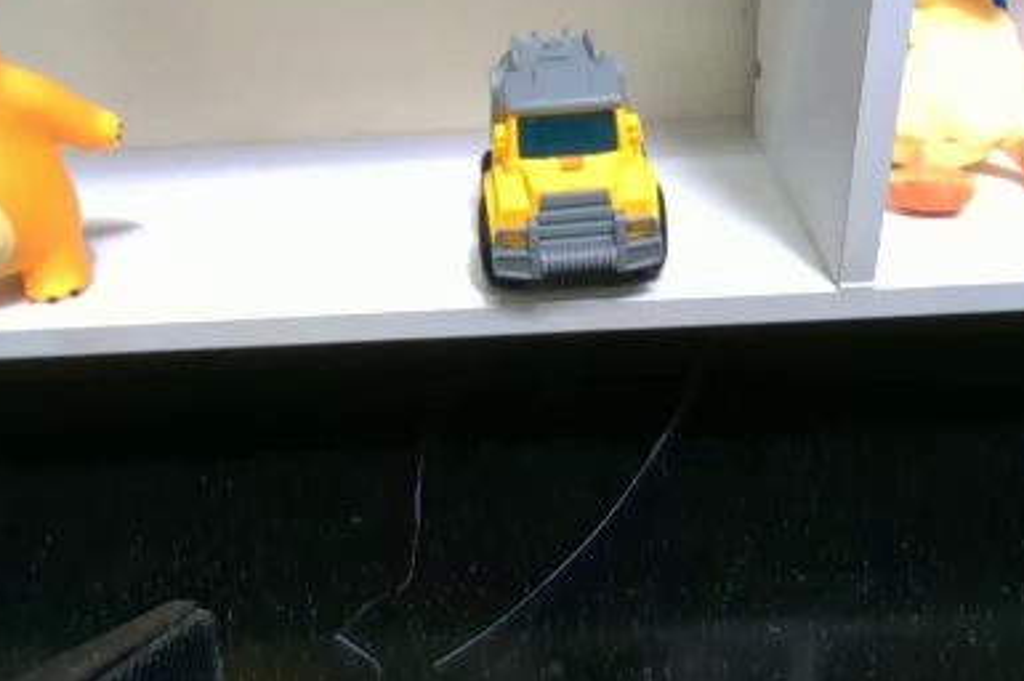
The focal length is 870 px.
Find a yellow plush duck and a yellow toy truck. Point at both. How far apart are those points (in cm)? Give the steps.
Yellow plush duck: pixel (972, 113), depth ≈ 34.5 cm
Yellow toy truck: pixel (575, 200), depth ≈ 27.1 cm
Offset across the image ≈ 16.8 cm
Depth offset = 34.5 - 27.1 = 7.4 cm
Total distance = sqrt(offset across the image^2 + depth offset^2) = sqrt(16.8^2 + 7.4^2) = 18.4 cm
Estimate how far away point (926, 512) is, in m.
0.34
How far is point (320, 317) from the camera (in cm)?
29.6
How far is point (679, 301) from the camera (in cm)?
29.1
